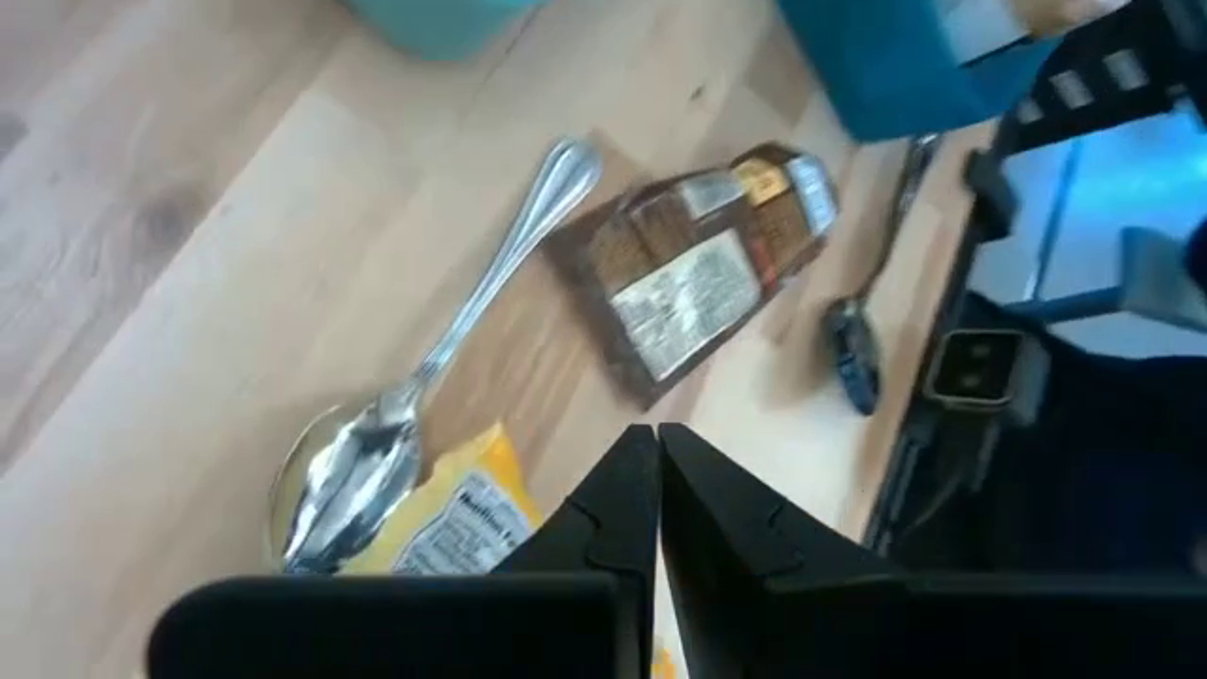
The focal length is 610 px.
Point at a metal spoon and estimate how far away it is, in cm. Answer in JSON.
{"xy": [363, 472], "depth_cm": 18.0}
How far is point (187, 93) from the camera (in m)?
0.179
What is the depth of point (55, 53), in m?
0.164
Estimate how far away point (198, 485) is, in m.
0.176
